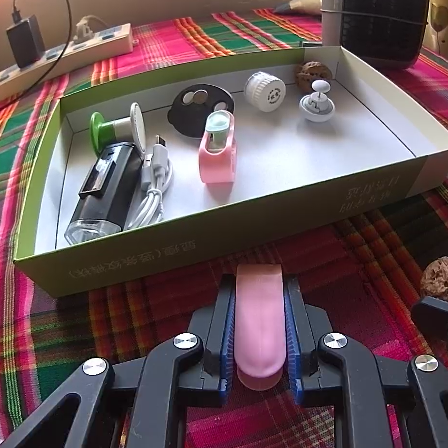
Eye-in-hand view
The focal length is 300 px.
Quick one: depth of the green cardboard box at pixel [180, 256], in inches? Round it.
5 in
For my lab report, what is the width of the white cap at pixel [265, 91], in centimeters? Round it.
3 cm
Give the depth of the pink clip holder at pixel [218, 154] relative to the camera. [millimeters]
153 mm
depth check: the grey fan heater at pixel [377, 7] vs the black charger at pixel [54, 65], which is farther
the black charger
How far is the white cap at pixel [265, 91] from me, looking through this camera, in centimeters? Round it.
20 cm
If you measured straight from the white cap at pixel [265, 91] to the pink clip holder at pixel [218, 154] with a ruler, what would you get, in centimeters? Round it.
7 cm
